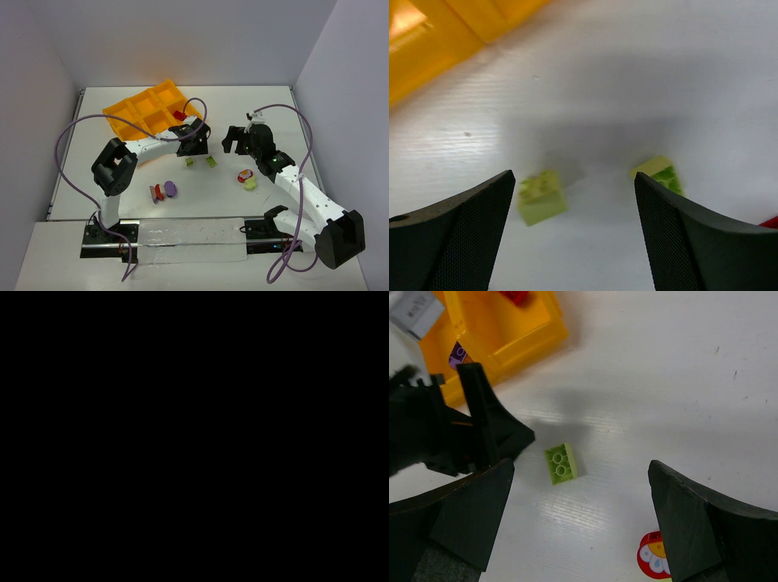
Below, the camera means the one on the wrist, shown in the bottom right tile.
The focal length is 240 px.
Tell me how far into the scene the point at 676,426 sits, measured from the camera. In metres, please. 0.283
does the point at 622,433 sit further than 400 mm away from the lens No
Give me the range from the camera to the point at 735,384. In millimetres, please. 269
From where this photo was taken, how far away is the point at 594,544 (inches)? 11.6
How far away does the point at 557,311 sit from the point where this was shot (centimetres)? 29.4
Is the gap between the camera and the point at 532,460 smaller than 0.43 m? Yes
